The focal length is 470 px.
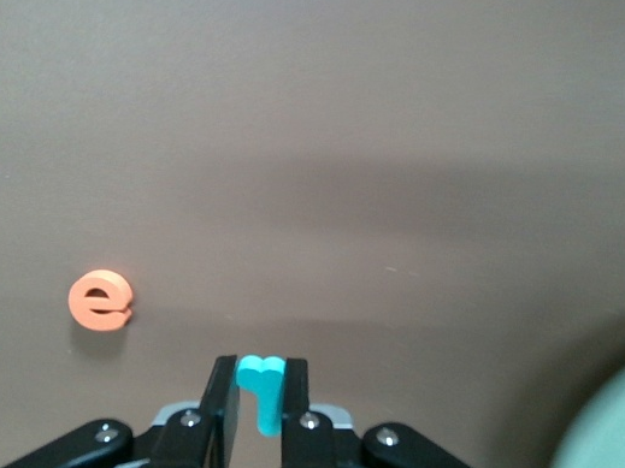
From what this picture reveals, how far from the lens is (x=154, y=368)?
0.707 ft

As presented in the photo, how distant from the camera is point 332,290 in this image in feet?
0.686

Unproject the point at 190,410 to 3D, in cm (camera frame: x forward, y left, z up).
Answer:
(12.1, 3.2, -4.6)

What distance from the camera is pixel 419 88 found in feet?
0.620

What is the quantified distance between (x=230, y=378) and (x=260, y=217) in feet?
0.247

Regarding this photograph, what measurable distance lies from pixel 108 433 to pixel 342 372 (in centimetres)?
12.8

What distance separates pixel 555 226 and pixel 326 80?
11.8 centimetres

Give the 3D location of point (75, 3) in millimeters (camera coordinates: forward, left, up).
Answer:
(175, 93, 91)

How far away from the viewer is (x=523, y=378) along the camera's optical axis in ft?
0.733

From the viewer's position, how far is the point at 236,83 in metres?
0.185

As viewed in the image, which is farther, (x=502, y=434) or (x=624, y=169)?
(x=502, y=434)

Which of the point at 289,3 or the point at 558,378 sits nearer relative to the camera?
the point at 289,3

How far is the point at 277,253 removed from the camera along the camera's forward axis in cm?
20.4

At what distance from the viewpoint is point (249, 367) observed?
0.150 metres

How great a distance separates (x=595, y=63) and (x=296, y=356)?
0.582 ft

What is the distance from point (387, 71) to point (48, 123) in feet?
0.461

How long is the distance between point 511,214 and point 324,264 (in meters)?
0.083

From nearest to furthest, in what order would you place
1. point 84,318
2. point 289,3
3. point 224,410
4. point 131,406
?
1. point 224,410
2. point 289,3
3. point 84,318
4. point 131,406

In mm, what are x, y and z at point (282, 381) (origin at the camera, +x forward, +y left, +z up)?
(148, 10, -47)

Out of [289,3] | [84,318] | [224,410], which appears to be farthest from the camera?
[84,318]

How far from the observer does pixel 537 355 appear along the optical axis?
0.221m

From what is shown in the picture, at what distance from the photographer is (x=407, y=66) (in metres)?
0.186

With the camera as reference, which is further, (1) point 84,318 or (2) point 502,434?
(2) point 502,434
